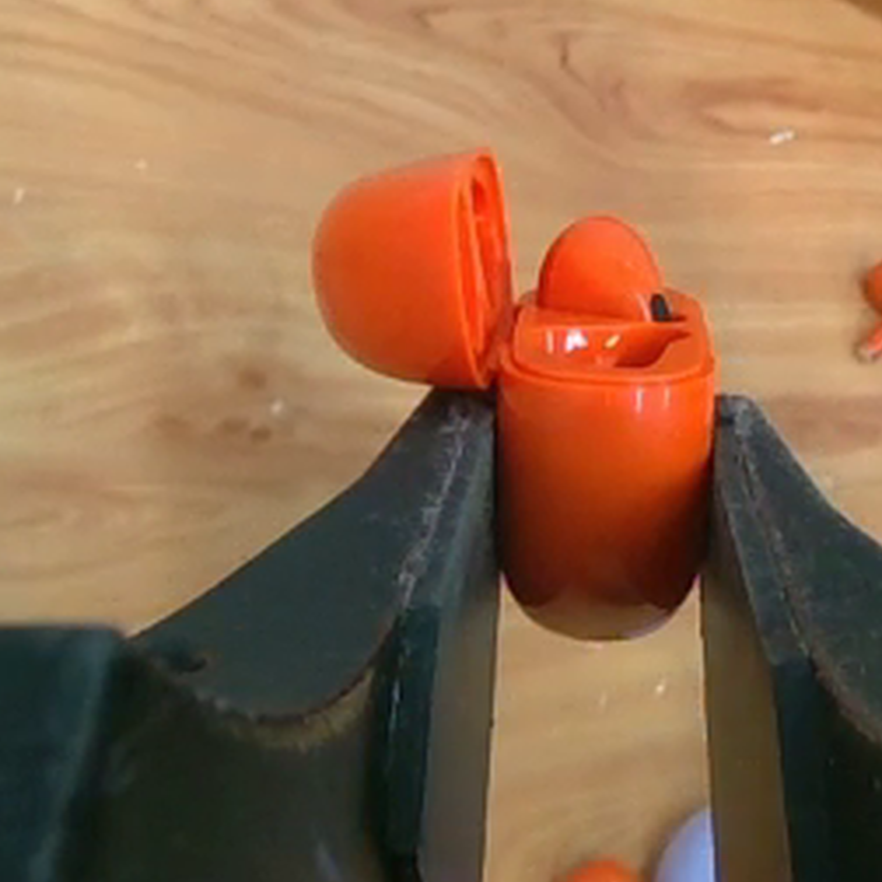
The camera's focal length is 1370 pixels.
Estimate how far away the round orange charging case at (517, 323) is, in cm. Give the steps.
Physical size ≈ 4.7 cm
Endpoints: (407, 166), (695, 576)
Size in pixels = sqrt((695 - 407)^2 + (576 - 166)^2) = 501 px
Depth = focal length * physical size / size in pixels = 1370 * 4.7 / 501 = 12.9 cm
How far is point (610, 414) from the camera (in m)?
0.120
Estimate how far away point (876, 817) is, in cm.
5.0
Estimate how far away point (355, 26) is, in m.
0.325
